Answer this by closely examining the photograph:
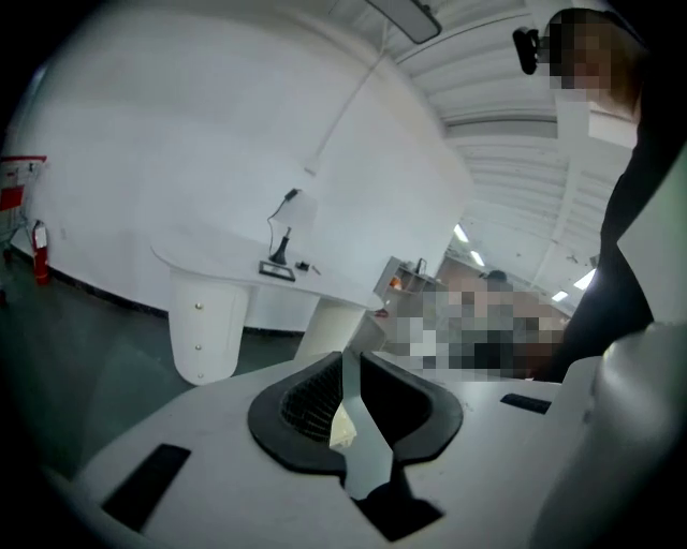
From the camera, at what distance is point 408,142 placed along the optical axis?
3.685ft

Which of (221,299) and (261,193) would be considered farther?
(261,193)

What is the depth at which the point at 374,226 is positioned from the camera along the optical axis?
133.1 cm

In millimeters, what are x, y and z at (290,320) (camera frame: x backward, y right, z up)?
(-1329, -473, -395)

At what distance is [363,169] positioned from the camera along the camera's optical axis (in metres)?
1.08

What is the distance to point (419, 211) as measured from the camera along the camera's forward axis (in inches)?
59.19

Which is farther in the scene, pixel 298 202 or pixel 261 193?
pixel 261 193

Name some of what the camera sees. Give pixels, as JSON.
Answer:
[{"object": "narrow slit", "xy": [350, 369]}]

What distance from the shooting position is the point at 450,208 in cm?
173.5

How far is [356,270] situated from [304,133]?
3.652 ft

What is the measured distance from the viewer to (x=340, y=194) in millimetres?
1090

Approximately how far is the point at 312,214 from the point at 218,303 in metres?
0.58

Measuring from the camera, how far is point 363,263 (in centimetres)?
143.2

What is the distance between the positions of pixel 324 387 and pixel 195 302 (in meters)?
0.66

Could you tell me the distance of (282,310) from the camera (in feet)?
4.13

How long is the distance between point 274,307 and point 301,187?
2.980 ft

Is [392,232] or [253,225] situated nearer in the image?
[253,225]

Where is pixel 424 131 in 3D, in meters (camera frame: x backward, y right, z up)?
(-1.135, 0.743, 1.348)
